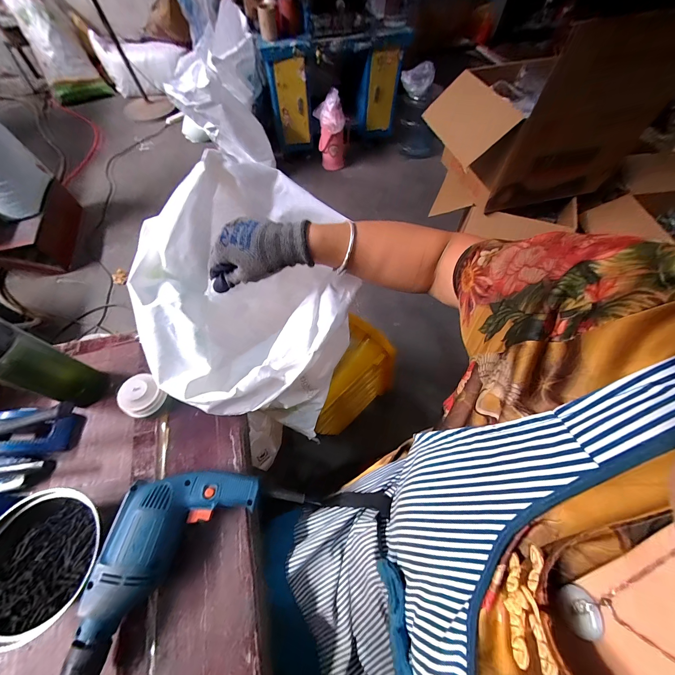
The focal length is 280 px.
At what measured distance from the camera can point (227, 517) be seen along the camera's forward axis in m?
0.419

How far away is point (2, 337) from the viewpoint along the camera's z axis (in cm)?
36.6

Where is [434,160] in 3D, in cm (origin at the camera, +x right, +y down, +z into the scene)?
(69.3, -127.2, 203.7)

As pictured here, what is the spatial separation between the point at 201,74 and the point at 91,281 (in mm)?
1431

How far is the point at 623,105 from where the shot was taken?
93.0cm

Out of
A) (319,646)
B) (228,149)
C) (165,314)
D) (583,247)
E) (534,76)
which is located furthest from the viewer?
(228,149)

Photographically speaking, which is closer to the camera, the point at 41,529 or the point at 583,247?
the point at 583,247

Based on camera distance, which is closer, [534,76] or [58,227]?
[534,76]

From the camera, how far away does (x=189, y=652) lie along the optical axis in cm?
34.9

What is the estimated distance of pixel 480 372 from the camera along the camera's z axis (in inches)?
10.03

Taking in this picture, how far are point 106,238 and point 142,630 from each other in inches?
84.18

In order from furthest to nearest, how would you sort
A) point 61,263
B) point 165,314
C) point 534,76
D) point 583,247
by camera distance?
1. point 61,263
2. point 534,76
3. point 165,314
4. point 583,247

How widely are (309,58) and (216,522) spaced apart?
2.595 metres

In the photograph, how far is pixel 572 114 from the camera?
0.908 metres

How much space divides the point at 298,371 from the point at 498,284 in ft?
0.892

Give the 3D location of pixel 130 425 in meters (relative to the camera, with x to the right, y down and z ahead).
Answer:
(-0.358, 0.151, 0.491)

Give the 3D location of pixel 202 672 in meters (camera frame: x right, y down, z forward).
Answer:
(-0.162, 0.402, 0.340)

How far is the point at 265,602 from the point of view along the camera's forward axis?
1.283 feet

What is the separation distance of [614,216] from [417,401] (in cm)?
128.5

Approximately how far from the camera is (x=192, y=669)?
342mm

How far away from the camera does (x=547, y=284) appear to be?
0.725ft

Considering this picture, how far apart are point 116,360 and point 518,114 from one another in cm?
167.7

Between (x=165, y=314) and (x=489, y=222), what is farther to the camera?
(x=489, y=222)
